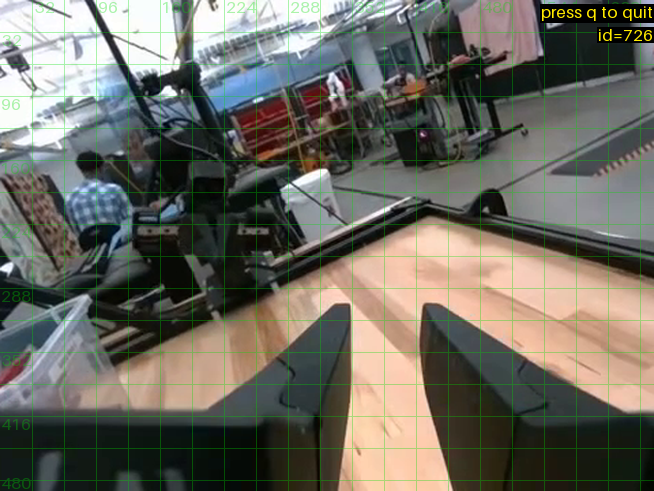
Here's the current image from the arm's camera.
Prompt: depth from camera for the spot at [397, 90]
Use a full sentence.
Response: In this image, the depth of the spot at [397, 90] is roughly 5.55m.

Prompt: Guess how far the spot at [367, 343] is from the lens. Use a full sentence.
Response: The camera is separated from the spot at [367, 343] by 0.47m.

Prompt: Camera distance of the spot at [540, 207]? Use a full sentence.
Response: The spot at [540, 207] is at a depth of 2.97m.

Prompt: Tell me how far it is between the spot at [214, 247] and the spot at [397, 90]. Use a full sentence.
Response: distance from the spot at [214, 247] to the spot at [397, 90] is roughly 5.45m

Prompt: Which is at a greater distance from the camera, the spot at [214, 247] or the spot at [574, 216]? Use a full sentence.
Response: Of the spot at [214, 247] and the spot at [574, 216], the one with the larger depth is the spot at [574, 216].

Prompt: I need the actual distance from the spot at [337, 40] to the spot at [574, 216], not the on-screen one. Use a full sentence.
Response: The estimated distance from the spot at [574, 216] to the spot at [337, 40] is 4.01m.

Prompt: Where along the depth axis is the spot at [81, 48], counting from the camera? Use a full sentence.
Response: The distance between the lens and the spot at [81, 48] is 4.97m.

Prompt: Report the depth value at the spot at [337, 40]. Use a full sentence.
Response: The spot at [337, 40] sits 5.55m from the camera.

